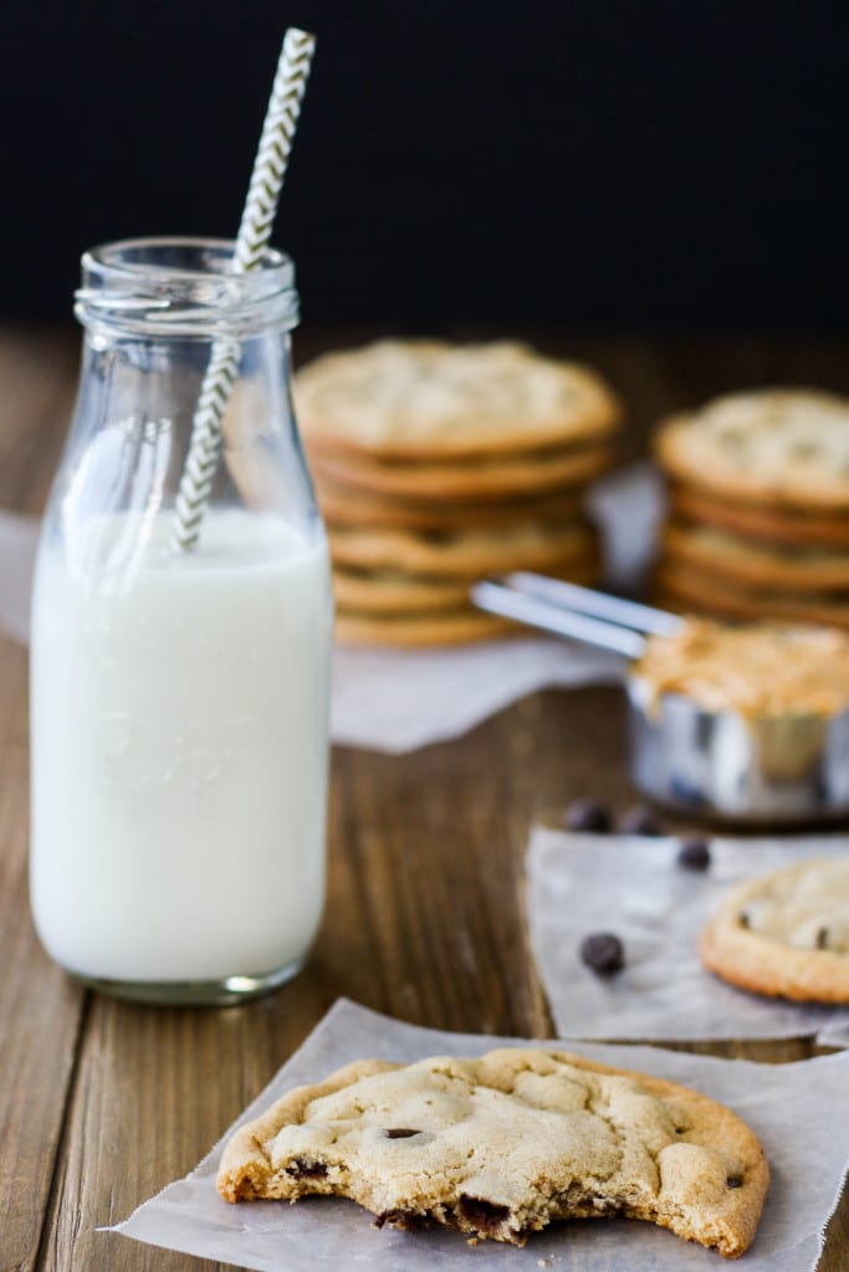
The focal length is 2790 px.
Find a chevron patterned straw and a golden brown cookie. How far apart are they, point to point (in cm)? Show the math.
Chevron patterned straw: pixel (241, 263), depth ~ 52.5 cm
Golden brown cookie: pixel (509, 1148), depth ~ 47.9 cm
Offset across the image ~ 16.6 cm
Depth offset = 52.5 - 47.9 = 4.6 cm
Distance = sqrt(offset across the image**2 + depth offset**2) = sqrt(16.6**2 + 4.6**2) = 17.2 cm
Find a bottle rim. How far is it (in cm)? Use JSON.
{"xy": [183, 288], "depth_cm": 52.4}
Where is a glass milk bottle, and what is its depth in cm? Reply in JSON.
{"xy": [183, 646], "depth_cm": 53.4}
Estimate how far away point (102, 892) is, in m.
0.548
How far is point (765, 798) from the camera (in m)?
0.669
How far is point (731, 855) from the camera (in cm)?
63.9
